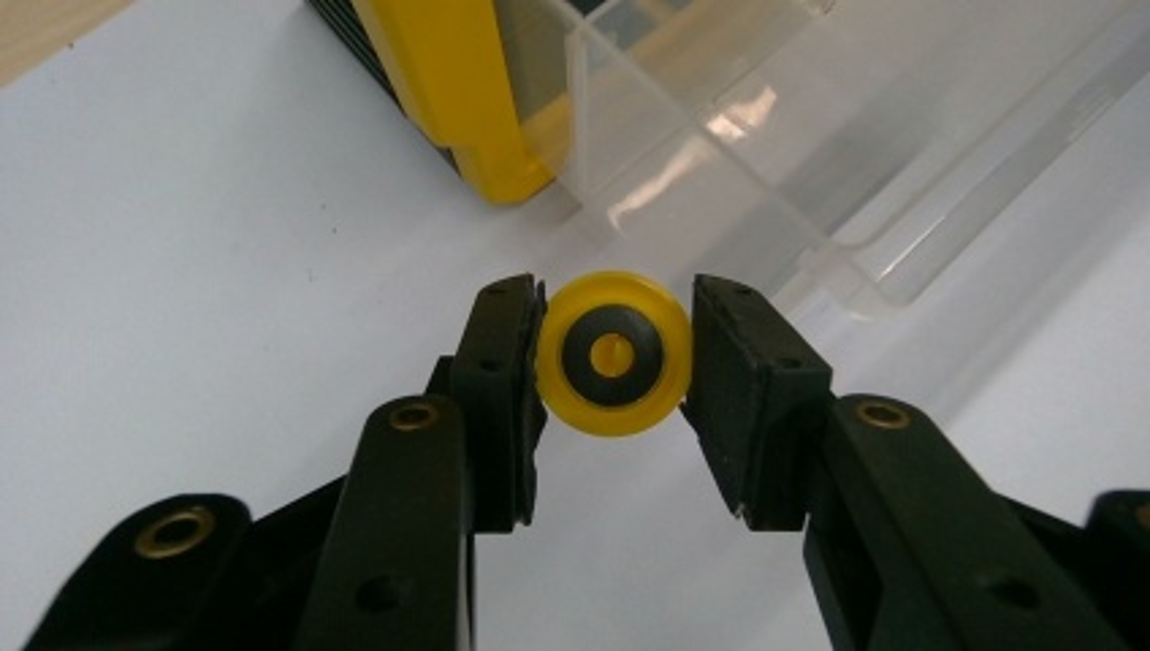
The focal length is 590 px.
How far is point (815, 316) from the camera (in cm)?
19.6
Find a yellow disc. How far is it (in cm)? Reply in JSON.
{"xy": [633, 359], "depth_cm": 9.4}
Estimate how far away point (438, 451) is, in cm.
6.6
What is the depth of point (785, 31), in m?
0.233
